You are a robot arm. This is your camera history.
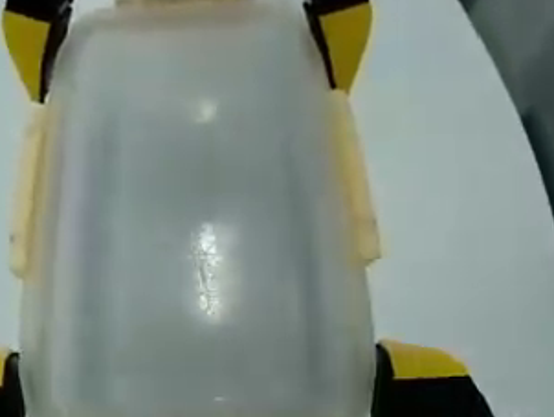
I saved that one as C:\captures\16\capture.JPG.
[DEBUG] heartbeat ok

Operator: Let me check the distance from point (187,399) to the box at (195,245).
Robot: 62 mm
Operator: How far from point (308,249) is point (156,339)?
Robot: 70 mm
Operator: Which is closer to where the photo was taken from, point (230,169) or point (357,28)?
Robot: point (357,28)
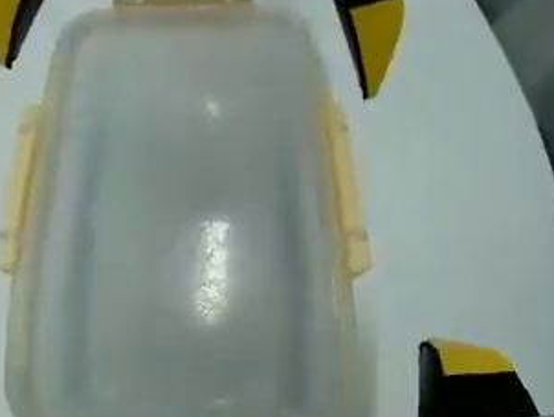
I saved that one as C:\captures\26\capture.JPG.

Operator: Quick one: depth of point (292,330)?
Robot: 180 mm
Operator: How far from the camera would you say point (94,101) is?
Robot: 203 mm
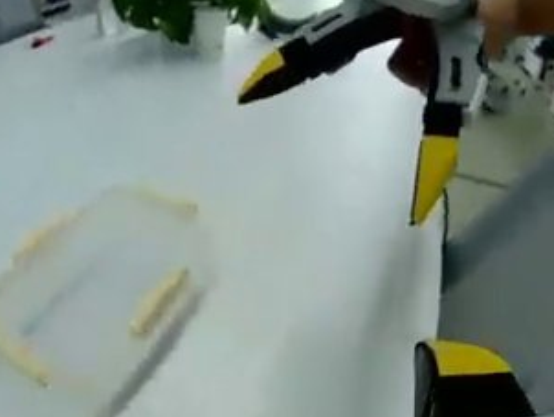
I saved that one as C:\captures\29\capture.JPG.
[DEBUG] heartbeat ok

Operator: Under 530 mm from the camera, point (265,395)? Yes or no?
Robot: yes
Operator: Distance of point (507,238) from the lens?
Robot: 362 mm
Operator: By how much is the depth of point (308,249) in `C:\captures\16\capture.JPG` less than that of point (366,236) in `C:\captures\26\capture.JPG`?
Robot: 38 mm
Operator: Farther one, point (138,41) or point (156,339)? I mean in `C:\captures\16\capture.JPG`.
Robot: point (138,41)
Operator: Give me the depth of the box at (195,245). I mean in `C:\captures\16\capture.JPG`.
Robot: 154 mm
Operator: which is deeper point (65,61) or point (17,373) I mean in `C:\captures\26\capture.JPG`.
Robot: point (65,61)
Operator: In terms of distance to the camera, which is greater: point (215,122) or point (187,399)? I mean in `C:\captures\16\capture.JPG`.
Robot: point (215,122)
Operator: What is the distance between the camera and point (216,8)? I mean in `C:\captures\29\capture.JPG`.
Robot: 750 mm
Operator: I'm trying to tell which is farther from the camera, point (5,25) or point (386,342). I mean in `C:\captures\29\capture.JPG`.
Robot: point (5,25)
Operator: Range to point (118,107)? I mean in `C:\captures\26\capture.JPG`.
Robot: 204 mm
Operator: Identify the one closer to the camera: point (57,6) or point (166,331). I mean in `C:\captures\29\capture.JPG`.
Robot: point (166,331)
